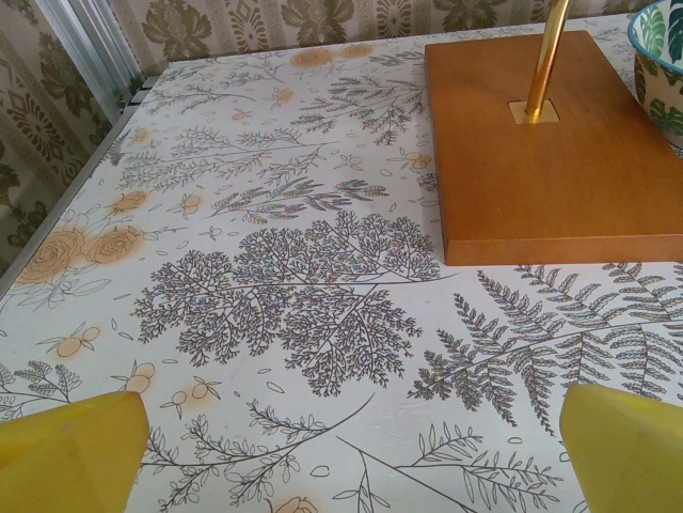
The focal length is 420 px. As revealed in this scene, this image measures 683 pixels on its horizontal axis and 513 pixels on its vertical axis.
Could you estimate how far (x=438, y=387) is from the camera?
167mm

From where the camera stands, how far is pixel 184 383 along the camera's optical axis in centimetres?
18.2

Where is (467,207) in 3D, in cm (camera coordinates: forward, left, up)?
(20.5, -6.1, 2.4)

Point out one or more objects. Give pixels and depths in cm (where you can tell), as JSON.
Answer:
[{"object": "leaf-patterned bowl", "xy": [662, 59]}, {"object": "gold rod", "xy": [546, 53], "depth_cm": 22.1}, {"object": "orange-brown wooden slab", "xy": [555, 171], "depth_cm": 21.4}, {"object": "tabletop", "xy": [299, 299], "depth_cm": 20.4}]

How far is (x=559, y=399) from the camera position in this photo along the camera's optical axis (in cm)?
15.8

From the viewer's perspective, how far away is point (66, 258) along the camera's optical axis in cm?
24.5

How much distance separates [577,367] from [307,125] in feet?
0.76

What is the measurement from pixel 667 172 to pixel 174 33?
0.43 m

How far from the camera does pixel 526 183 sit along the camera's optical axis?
0.21m

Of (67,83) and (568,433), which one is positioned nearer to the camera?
(568,433)

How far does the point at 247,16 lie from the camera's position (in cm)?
39.7

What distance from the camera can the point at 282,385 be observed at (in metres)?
0.18

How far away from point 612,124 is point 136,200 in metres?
0.29

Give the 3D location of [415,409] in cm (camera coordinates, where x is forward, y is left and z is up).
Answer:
(16.2, -2.8, -6.0)

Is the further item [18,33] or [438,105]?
[18,33]

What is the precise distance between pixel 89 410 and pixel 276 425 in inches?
3.75

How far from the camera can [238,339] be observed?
0.636 feet

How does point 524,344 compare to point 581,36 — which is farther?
point 581,36
